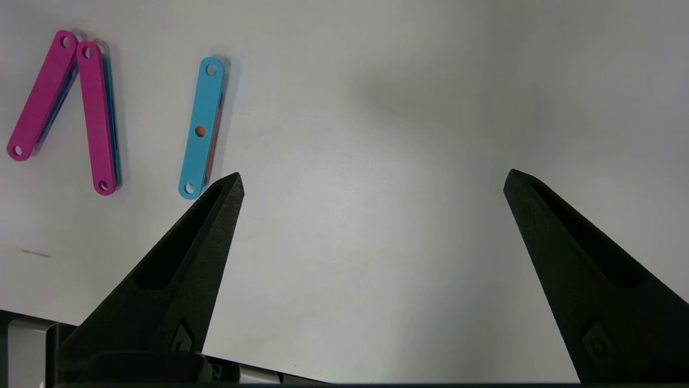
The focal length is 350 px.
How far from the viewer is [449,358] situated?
1.045 feet

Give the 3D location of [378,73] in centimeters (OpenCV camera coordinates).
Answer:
(2.4, -9.8, 27.4)

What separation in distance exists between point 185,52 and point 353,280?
24.1 centimetres

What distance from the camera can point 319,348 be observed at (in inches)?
13.15

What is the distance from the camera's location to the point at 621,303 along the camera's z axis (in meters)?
0.076

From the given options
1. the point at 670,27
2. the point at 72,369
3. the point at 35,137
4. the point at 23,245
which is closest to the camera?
the point at 72,369

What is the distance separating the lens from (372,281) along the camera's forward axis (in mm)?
312

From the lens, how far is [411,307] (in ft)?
1.026

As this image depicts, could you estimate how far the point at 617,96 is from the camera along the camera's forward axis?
258 millimetres

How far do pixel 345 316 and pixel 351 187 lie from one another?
121 millimetres

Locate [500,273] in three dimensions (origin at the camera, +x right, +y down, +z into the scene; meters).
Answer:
(0.130, 0.063, 0.296)

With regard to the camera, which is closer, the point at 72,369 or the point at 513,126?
the point at 72,369

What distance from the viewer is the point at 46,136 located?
320mm

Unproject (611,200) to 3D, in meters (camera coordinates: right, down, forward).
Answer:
(0.208, 0.001, 0.273)

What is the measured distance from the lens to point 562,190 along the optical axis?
0.276 metres

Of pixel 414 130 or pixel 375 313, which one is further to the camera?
pixel 375 313

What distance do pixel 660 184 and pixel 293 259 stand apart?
0.987 ft

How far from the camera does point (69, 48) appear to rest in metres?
0.286

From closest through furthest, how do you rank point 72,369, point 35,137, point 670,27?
1. point 72,369
2. point 670,27
3. point 35,137

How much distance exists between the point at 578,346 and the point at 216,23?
30.9 centimetres

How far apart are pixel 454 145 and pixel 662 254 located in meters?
0.187

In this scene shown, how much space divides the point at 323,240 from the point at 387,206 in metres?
0.064

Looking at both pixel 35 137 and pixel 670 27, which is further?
pixel 35 137
